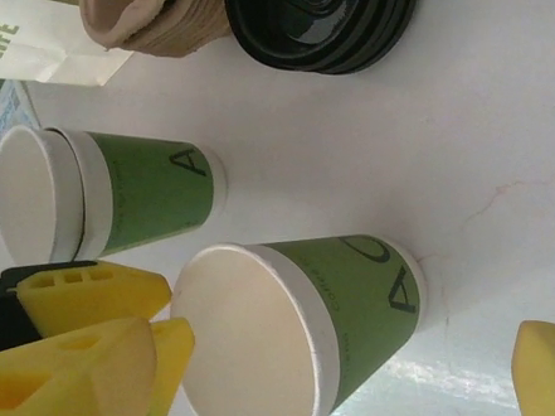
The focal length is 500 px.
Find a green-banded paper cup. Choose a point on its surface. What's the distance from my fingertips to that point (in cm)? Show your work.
Where the fingertips would meet: pixel (334, 343), depth ≈ 9.4 cm
Green-banded paper cup: pixel (334, 329), depth ≈ 18.3 cm
Forward = object depth - fingertip depth = 18.3 - 9.4 = 8.9 cm
Right of the fingertips ≈ 0.1 cm
Down from the fingertips ≈ 2.7 cm
Straight-line distance = sqrt(forward^2 + right^2 + down^2) = sqrt(8.9^2 + 0.1^2 + 2.7^2) = 9.3 cm
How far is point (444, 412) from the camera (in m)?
0.261
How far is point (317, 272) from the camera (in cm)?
19.8
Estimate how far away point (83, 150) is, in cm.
27.7
